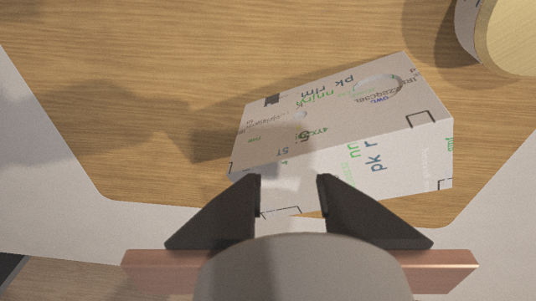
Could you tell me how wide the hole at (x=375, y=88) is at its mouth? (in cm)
3.2 centimetres
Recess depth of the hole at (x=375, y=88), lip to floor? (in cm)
0.3 centimetres
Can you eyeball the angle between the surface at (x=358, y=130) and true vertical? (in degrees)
0 degrees
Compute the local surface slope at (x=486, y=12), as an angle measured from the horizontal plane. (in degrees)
45 degrees
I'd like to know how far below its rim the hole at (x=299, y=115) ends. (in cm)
0.3 centimetres
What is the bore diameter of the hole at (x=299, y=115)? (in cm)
1.0 centimetres
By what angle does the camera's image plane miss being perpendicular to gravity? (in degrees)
43 degrees
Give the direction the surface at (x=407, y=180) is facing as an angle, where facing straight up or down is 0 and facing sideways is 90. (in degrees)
0 degrees
